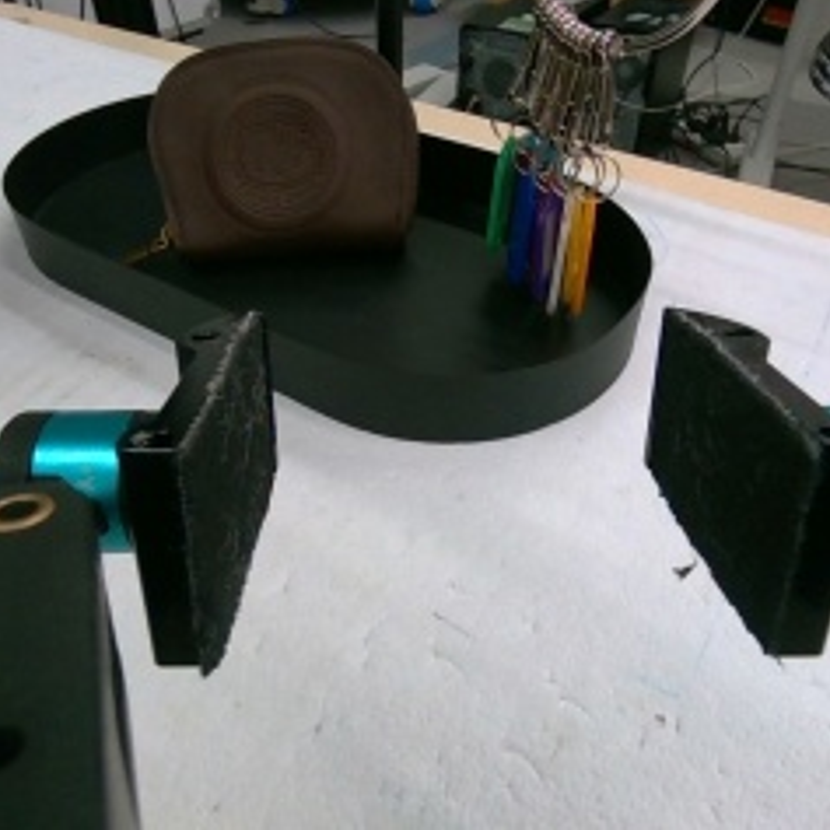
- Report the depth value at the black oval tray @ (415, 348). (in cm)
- Approx. 28.9 centimeters
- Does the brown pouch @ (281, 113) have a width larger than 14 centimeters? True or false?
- False
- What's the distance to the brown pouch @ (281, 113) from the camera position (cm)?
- Approx. 30.6 centimeters
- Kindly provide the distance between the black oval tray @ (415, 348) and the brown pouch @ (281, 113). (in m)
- Approx. 0.111 meters
